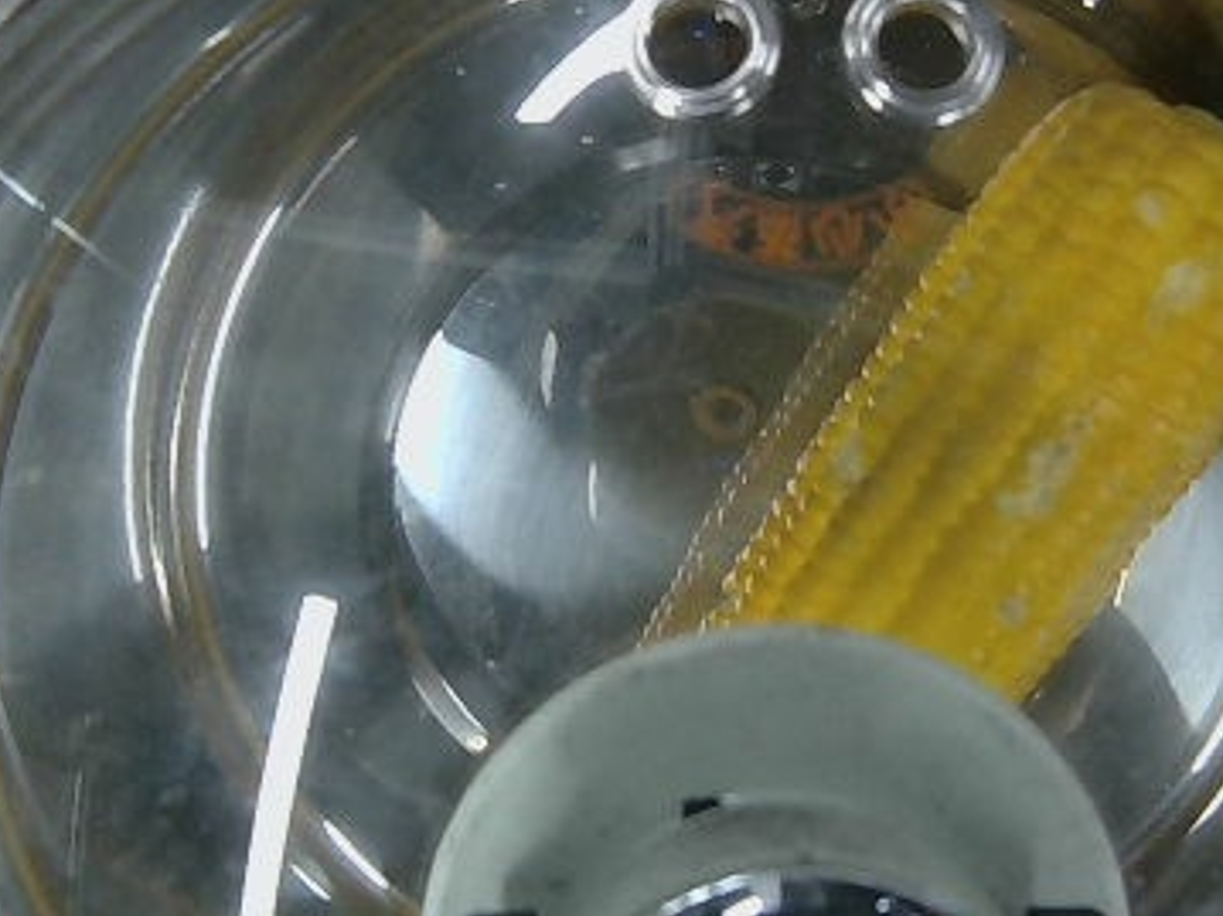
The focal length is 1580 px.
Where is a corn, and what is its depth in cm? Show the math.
Pixel: (965, 464)
Endpoints: (840, 314), (1154, 520)
Size in pixels = sqrt((1154 - 840)**2 + (520 - 314)**2) = 376 px
Real size ~ 5.5 cm
Distance = focal length * real size / size in pixels = 1580 * 5.5 / 376 = 23.1 cm
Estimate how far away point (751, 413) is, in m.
0.255
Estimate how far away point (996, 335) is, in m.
0.212
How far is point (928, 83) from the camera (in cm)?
22.8
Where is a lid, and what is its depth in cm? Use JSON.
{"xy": [284, 369], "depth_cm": 24.2}
